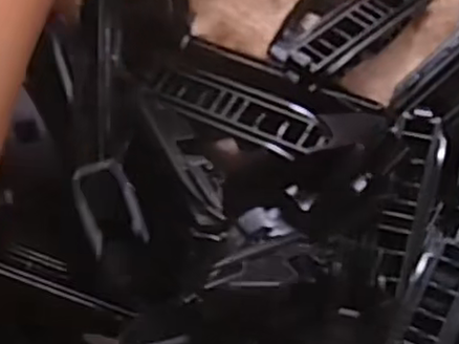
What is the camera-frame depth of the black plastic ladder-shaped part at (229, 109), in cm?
25.5
